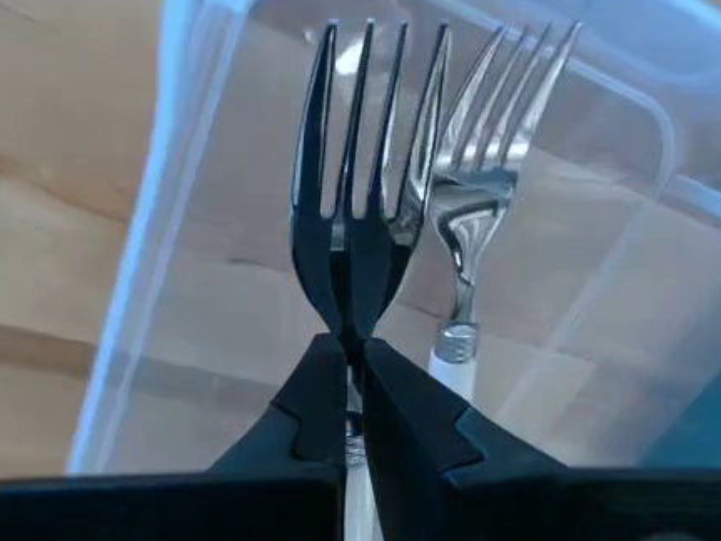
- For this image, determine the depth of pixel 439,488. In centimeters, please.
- approx. 6.1 cm
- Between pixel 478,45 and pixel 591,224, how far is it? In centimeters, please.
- approx. 6.1 cm
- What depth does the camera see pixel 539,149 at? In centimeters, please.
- approx. 13.6 cm
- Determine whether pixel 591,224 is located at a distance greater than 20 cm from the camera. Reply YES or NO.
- NO
